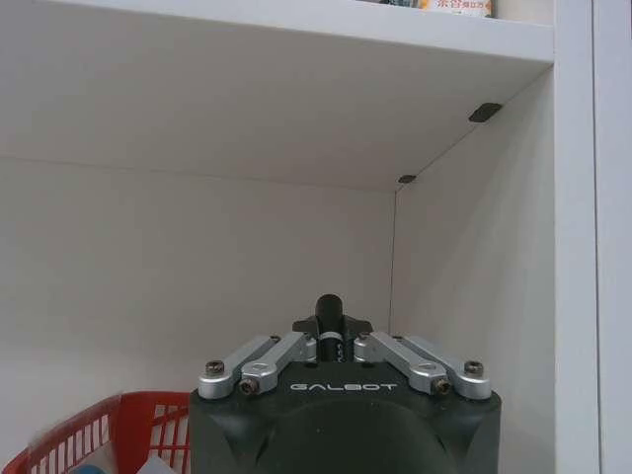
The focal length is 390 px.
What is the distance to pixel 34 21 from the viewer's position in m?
0.168

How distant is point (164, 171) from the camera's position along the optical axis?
37.6 cm

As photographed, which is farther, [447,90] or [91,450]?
[91,450]

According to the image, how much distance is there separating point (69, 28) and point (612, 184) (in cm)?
24.5

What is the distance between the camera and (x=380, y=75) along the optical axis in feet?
0.615

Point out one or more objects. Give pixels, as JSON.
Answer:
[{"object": "slim black pen", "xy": [328, 320]}]

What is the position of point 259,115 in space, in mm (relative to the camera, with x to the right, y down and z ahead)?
(-32, -78, 241)

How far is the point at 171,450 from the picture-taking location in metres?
0.336

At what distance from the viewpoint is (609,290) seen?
0.155 meters

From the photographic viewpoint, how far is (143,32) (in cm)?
16.9

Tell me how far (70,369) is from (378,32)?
376 mm

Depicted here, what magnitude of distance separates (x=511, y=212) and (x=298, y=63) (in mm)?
127

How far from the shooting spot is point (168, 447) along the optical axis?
33.3 centimetres

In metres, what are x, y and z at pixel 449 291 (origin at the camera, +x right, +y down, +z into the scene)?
(0.091, 0.034, 0.253)

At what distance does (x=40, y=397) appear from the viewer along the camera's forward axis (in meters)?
0.349

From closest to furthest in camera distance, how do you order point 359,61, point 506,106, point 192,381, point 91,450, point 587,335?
point 587,335
point 359,61
point 506,106
point 91,450
point 192,381

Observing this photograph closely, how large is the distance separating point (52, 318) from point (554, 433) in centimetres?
39.3

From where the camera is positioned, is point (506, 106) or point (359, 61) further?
point (506, 106)
